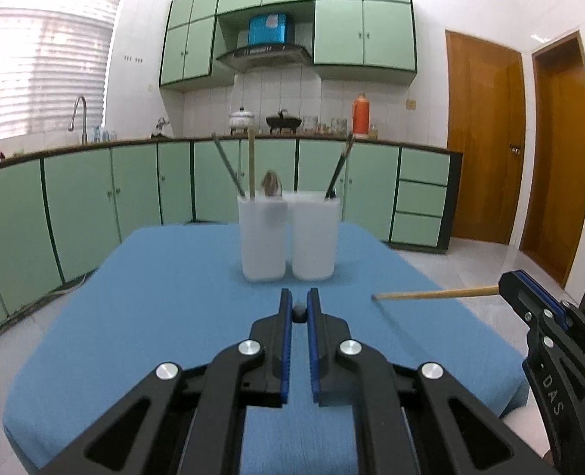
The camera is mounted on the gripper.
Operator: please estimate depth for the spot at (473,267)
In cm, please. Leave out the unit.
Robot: 160.1
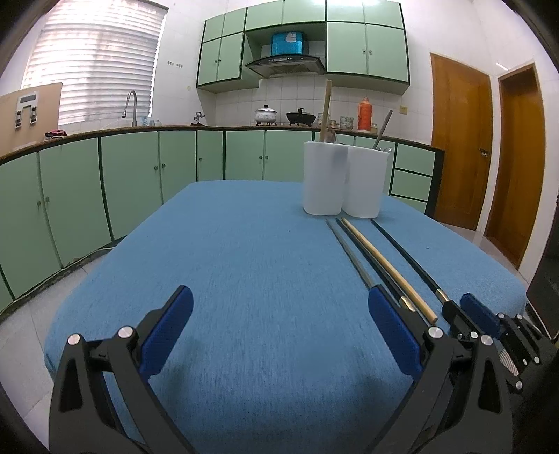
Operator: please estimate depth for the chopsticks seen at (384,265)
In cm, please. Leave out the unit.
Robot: 21.5
